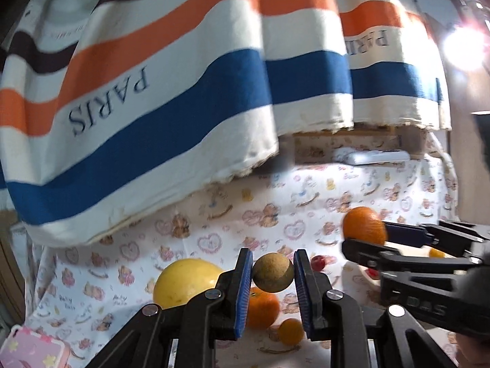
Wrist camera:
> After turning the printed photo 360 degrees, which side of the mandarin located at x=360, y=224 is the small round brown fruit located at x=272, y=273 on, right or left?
left
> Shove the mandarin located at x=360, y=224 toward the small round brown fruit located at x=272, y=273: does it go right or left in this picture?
left
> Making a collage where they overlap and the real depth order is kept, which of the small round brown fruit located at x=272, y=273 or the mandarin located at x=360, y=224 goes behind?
the mandarin
